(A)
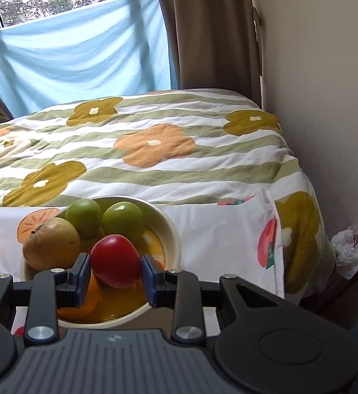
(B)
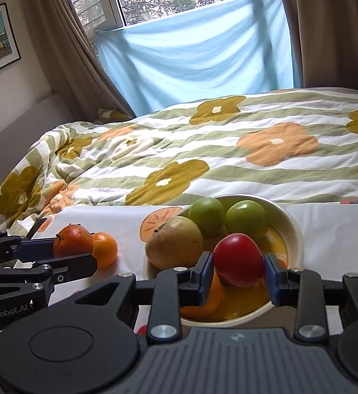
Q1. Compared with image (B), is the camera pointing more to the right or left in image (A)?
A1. right

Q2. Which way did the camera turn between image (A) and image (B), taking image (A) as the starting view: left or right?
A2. left

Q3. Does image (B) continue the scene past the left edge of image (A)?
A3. yes

